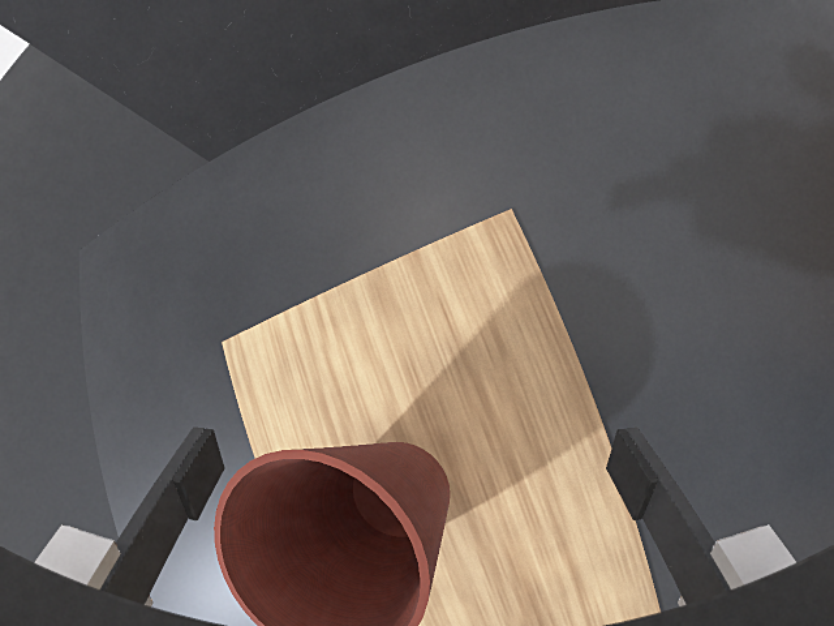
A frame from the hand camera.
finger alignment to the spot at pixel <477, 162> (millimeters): 37 to the right; 64 up
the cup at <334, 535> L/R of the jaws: left
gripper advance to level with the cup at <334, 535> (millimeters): 66
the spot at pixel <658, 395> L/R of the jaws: right
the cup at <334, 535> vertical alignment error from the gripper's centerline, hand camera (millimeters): 109 down
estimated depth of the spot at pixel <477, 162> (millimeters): 246
